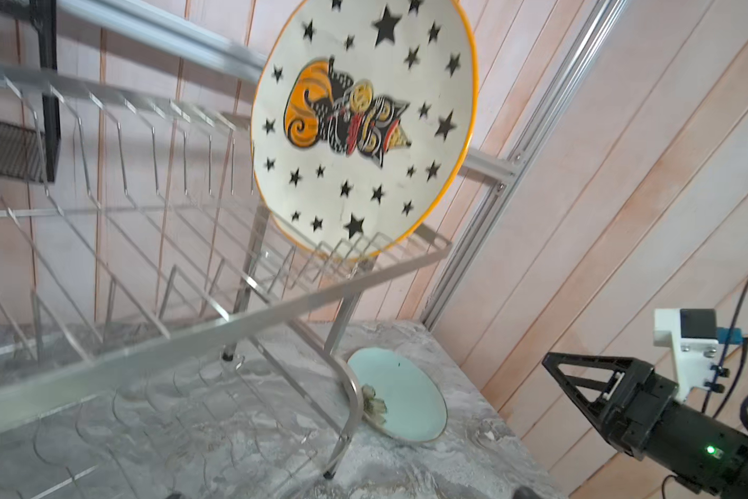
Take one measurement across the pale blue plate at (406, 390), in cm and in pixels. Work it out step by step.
True size ≈ 17.4 cm
Edges: (386, 350), (415, 442)
Size in the image = √((415 - 386)² + (442 - 350)²) = 96 px
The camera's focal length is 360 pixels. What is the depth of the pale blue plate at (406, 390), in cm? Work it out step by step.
Distance = focal length · true size / size in the image = 360 · 17.4 / 96 = 65.2 cm
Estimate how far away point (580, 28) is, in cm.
60.5
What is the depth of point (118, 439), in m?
0.398
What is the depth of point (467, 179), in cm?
70.9
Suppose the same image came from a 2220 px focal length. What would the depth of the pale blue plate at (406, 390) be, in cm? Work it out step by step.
Distance = focal length · true size / size in the image = 2220 · 17.4 / 96 = 402.4 cm
